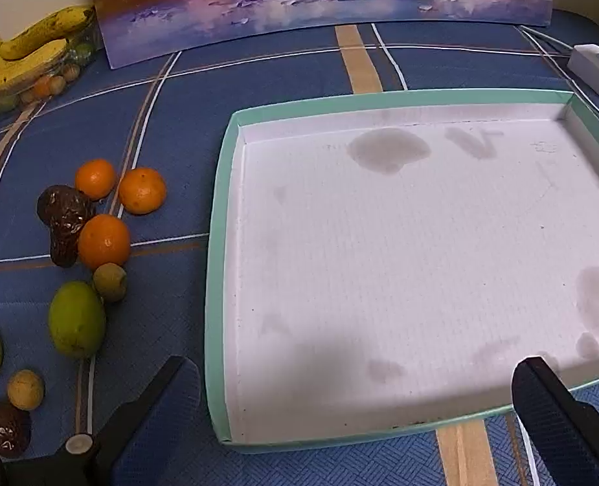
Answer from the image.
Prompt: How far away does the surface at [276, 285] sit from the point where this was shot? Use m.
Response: 0.232 meters.

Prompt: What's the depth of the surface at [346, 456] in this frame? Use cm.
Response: 17.3 centimeters.

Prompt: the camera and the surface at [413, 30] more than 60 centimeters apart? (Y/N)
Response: N.

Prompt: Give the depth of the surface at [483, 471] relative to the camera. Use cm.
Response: 15.6 centimeters.

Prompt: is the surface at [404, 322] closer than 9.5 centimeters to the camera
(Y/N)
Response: N.

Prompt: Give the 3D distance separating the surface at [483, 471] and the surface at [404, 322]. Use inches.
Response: 3.6 inches.

